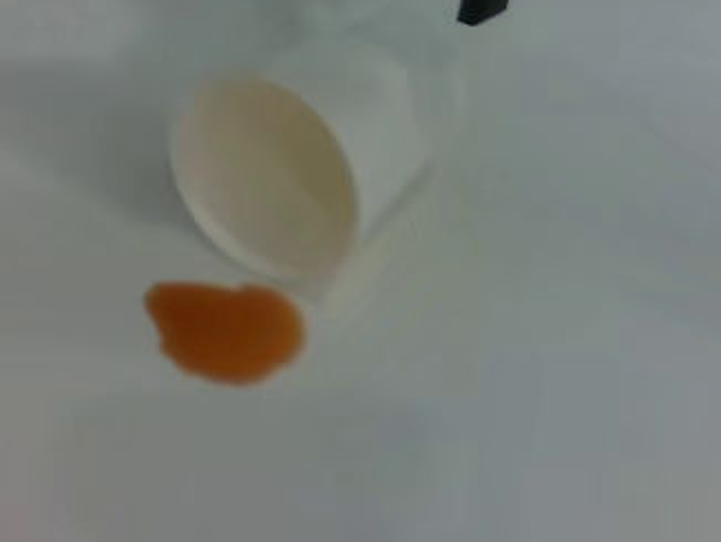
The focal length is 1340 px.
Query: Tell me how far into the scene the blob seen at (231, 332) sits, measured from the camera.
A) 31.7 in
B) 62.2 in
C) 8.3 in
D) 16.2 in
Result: D)
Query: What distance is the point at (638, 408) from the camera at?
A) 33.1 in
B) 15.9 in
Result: B)
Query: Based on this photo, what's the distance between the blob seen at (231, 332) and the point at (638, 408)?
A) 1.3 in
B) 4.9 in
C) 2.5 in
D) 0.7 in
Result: B)
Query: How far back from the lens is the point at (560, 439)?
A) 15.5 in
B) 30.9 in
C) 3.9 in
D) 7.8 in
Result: A)
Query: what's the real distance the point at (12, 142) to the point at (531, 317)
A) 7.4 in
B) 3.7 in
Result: A)
